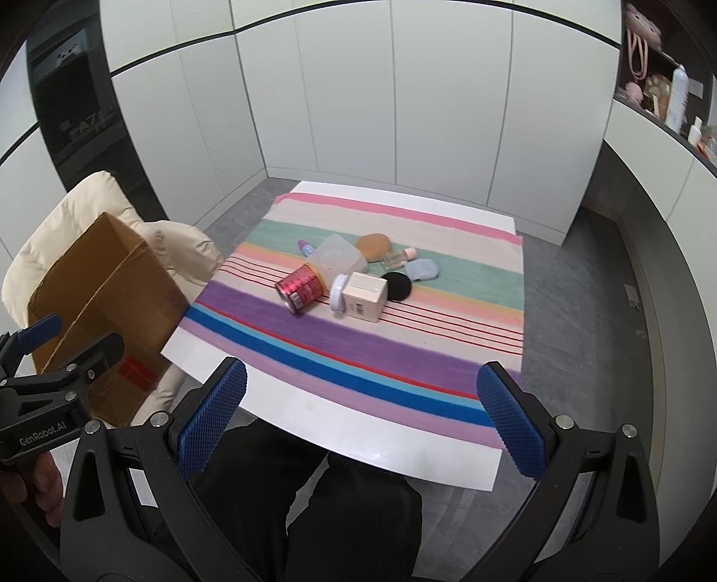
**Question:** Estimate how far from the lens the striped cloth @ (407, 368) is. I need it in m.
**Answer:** Somewhere near 0.352 m.

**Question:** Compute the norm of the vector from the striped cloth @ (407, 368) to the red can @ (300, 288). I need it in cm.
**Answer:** Somewhere around 18.8 cm.

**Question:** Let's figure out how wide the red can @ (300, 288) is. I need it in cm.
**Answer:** Somewhere near 6.4 cm.

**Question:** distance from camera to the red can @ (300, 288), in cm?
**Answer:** The red can @ (300, 288) sits about 39.3 cm away.

